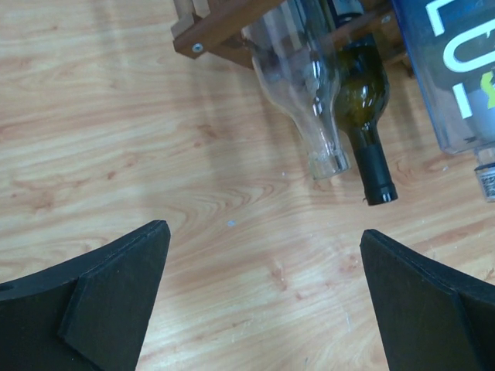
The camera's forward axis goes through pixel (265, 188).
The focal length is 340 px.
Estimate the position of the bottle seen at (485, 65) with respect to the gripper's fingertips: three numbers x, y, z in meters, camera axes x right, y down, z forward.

0.114, -0.082, 0.021

